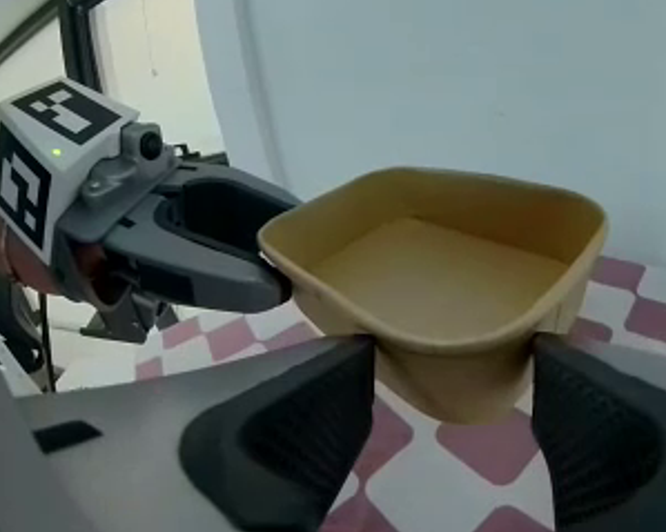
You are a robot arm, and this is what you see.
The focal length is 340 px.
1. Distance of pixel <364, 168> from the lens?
around 772 millimetres
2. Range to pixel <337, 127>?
around 743 millimetres
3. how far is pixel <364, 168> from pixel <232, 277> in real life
around 651 millimetres
